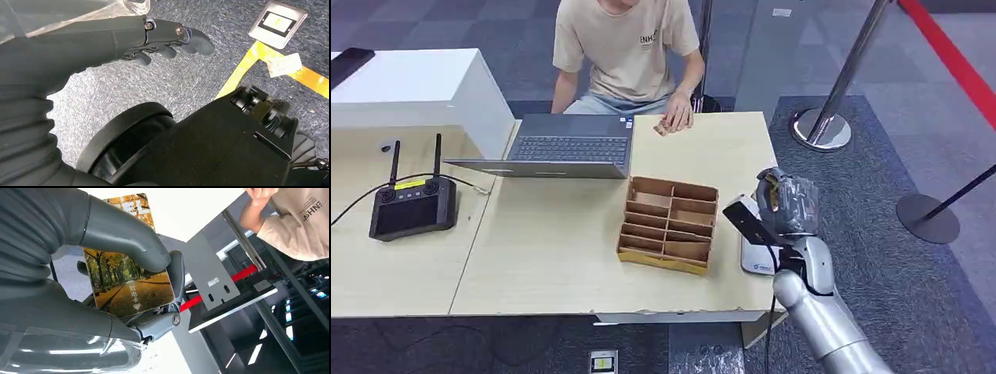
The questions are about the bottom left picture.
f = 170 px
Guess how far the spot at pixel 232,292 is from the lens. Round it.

Around 94 cm.

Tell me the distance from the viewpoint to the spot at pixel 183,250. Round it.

Around 115 cm.

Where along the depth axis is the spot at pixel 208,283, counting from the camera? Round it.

Around 102 cm.

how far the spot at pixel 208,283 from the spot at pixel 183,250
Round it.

Around 29 cm.

